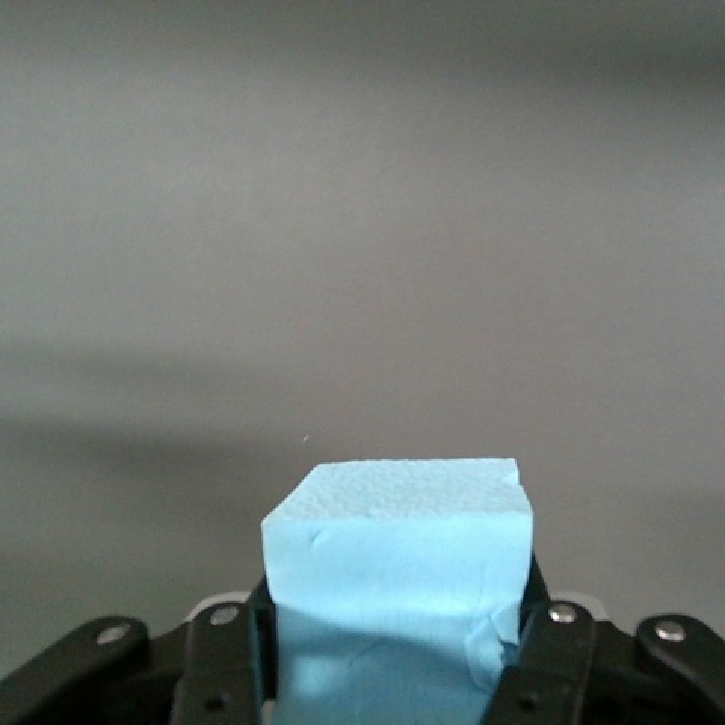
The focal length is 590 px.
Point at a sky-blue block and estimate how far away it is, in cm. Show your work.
Location: (396, 559)
Endpoints: (271, 592), (521, 592)
Size in pixels = 521 - 271 = 250 px
Actual size ~ 5.4 cm
Depth = focal length * actual size / size in pixels = 590 * 5.4 / 250 = 12.7 cm
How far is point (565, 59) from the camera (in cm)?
48.5
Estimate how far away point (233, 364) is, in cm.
55.6
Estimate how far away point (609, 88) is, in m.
0.483
